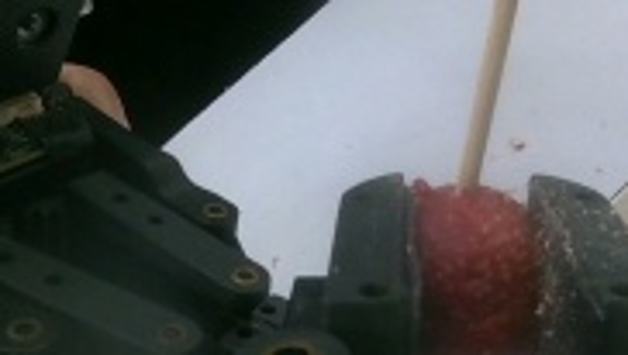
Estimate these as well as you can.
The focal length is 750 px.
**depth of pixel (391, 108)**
34.3 centimetres

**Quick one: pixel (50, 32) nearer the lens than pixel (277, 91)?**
yes

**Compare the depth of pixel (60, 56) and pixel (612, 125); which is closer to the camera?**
pixel (60, 56)

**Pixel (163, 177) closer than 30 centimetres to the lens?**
yes

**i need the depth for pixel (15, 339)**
11.9 centimetres

